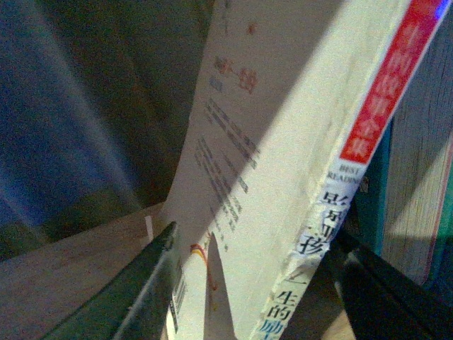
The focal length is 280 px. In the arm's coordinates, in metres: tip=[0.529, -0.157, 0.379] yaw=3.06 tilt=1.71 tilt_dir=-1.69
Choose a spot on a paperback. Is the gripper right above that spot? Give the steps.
Paperback: pixel (283, 142)
Where the gripper would land: (250, 233)
Error right in the picture ~ 0.015 m
Error up in the picture ~ -0.004 m
Picture right, in the arm's axes = (cos(yaw), sin(yaw)) = (cos(3.06), sin(3.06)) = (-0.997, 0.082)
Picture up, in the arm's axes = (-sin(yaw), cos(yaw)) = (-0.082, -0.997)
Move = error right * picture right + error up * picture up = 0.015 * (-0.997, 0.082) + (-0.004) * (-0.082, -0.997) = (-0.015, 0.005) m
Target = tip + move = (0.529, -0.157) + (-0.015, 0.005) = (0.514, -0.152) m
Length of the move = sqrt((-0.015)**2 + 0.005**2) = 0.016 m
Lined up (within 0.02 m)? 0.016 < 0.02, so yes
